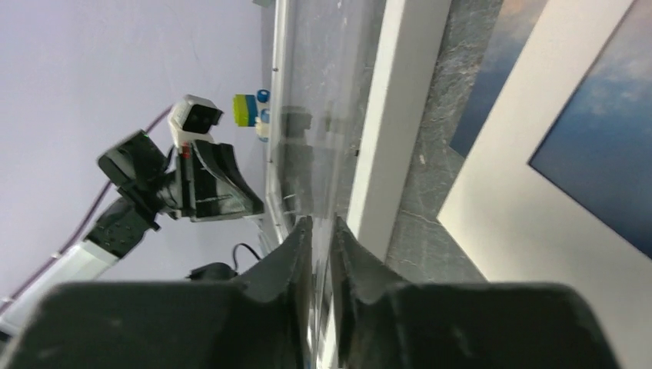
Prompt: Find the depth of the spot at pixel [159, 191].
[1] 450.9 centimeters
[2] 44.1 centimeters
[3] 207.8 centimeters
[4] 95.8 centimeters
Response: 2

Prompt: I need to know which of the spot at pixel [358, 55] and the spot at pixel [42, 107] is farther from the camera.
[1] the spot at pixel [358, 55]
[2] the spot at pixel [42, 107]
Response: 2

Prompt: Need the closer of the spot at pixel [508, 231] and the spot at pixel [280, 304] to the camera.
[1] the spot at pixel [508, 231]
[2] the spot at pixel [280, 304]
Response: 2

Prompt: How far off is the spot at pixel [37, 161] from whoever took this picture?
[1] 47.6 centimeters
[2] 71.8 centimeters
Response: 2

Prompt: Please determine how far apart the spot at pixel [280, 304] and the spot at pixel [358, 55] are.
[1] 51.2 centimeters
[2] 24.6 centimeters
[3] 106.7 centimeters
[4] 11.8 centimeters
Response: 2

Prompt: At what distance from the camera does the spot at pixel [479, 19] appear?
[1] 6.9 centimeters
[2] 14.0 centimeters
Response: 2

